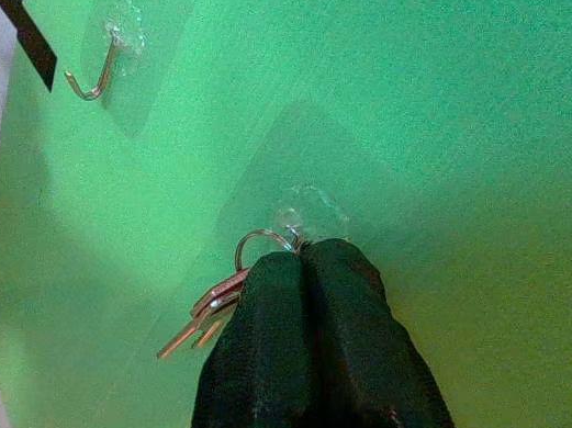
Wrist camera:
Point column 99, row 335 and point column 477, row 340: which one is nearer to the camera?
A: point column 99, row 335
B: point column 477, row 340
B
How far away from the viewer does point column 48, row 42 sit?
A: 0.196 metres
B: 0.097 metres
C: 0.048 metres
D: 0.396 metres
A
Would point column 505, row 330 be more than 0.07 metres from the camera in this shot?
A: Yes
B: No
A
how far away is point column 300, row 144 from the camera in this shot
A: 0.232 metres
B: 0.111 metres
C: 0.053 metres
B
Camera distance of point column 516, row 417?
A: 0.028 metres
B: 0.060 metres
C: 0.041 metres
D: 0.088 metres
D
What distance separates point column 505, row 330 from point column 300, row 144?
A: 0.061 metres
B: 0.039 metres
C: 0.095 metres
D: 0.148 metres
A
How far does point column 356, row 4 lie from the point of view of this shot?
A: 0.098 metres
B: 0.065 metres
A
